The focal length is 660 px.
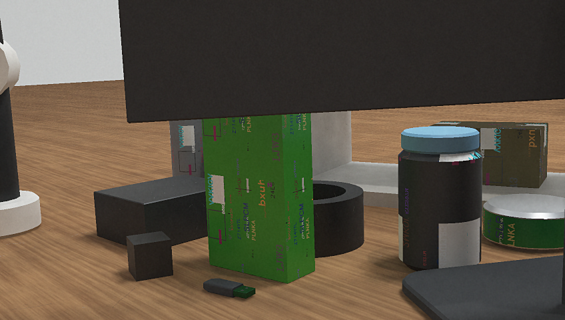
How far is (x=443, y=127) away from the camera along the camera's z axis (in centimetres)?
55.3

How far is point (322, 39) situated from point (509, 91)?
0.401 ft

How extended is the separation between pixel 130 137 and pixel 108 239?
0.870 meters

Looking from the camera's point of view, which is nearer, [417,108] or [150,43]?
[150,43]

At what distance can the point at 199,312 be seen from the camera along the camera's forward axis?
0.466m

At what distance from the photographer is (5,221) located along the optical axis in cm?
67.4

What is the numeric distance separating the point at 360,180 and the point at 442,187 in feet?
1.059

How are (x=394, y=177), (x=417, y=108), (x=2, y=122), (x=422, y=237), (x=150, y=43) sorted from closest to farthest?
(x=150, y=43), (x=422, y=237), (x=2, y=122), (x=394, y=177), (x=417, y=108)

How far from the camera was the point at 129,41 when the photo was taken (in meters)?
0.353

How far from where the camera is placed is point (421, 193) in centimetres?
51.4

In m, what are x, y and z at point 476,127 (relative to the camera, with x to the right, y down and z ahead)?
(0.227, -0.039, 0.777)

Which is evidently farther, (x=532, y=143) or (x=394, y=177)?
(x=394, y=177)

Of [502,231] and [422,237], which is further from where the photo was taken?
[502,231]

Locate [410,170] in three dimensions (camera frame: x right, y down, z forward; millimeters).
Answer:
(100, 8, 519)

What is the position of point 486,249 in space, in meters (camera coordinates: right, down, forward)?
(0.180, 0.079, 0.585)

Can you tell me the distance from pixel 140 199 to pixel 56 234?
128 mm

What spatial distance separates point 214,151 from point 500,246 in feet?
0.878

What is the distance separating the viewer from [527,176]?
74.9 cm

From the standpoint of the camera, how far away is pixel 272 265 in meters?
0.523

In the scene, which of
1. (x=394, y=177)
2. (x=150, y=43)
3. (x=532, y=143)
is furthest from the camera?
(x=394, y=177)

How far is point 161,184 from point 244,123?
0.204m

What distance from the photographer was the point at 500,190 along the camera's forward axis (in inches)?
29.28

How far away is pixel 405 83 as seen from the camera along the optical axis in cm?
38.9
